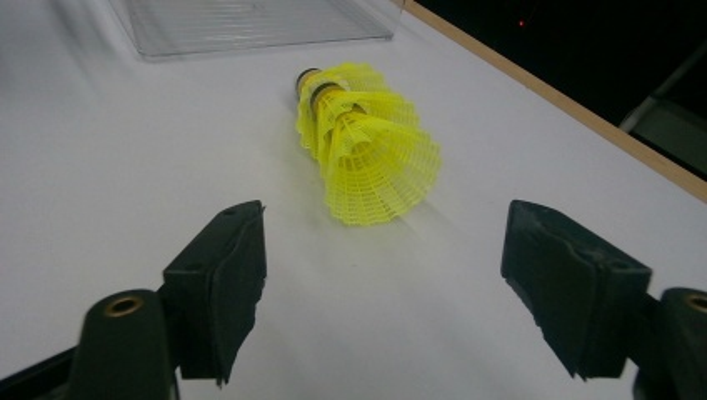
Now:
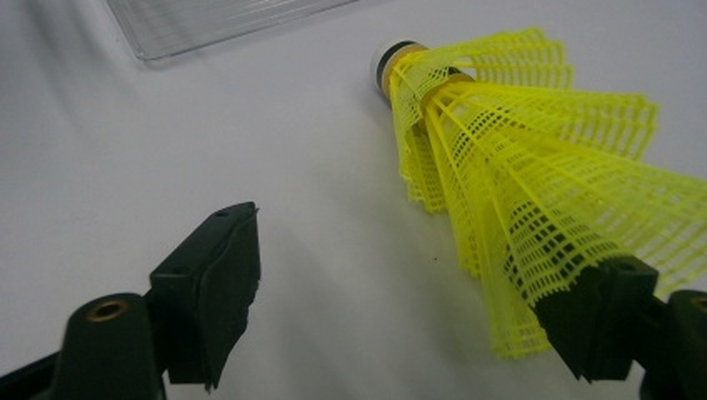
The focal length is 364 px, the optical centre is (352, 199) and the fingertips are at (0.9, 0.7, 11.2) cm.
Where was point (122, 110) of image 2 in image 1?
[125, 82]
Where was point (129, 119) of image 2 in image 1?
[129, 87]
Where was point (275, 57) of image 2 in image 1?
[234, 68]
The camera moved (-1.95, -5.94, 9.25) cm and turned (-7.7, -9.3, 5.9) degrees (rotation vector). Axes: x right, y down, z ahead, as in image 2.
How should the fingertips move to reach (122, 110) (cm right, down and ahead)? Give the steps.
Match in image 1: (125, 82)
Lens distortion: small
Corrected for the turn = (125, 82) rotated by (7.7, 9.3, -5.9) degrees = (179, 59)
Shift in x = 179 - 122 = 57 px
Pixels from centre = 179 - 352 = -173 px
Depth = (focal length * move right - pixels from centre * move ahead) / shift = (364 * (-1.95) - (-173) * 9.25) / 57 = (-709.8 - (-1600.25)) / 57 = 890.45 / 57 = 15.6 cm
Right of the camera: about -10.0 cm
Down from the camera: about -3.9 cm
Offset = (right, down, depth) - fingertips = (-10.0, -3.9, 15.6) - (0.9, 0.7, 11.2) = (-10.9, -4.6, 4.4) cm
If I closed now, would that point be between the fingertips? no
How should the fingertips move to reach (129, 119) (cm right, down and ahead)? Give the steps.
Match in image 1: (129, 87)
Lens distortion: small
Corrected for the turn = (129, 87) rotated by (7.7, 9.3, -5.9) degrees = (184, 63)
Shift in y = 63 - 119 = -56 px
Pixels from centre = 63 - 199 = -136 px
Depth = (focal length * move down - pixels from centre * move ahead) / shift = (364 * (-5.94) - (-136) * 9.25) / (-56) = (-2162.16 - (-1258)) / (-56) = -904.16 / (-56) = 16.1 cm
Right of the camera = (x - centre x) * depth / focal length = (129 - 352) * 16.1 / 364 = -9.9 cm
Down from the camera = (y - centre y) * depth / focal length = (119 - 199) * 16.1 / 364 = -3.5 cm
Offset = (right, down, depth) - fingertips = (-9.9, -3.5, 16.1) - (0.9, 0.7, 11.2) = (-10.8, -4.2, 4.9) cm
If I closed now, would that point be between the fingertips? no
